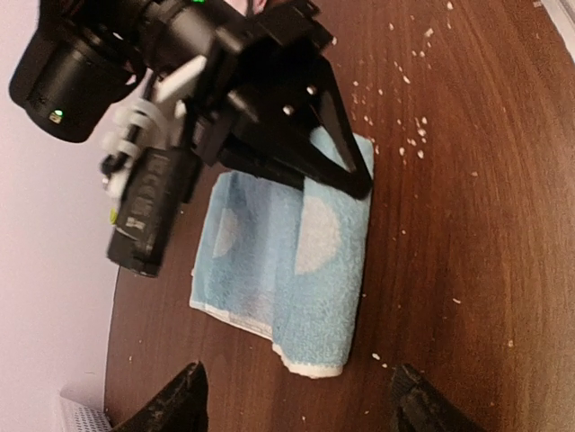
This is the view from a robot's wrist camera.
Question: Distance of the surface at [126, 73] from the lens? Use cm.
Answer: 14.5 cm.

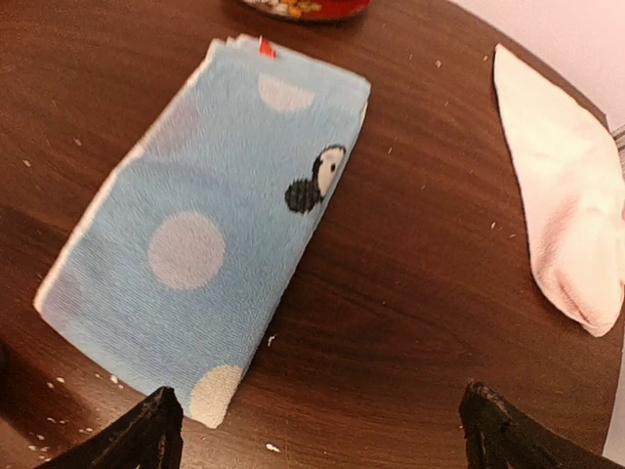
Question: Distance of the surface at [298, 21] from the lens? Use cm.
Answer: 26.8 cm.

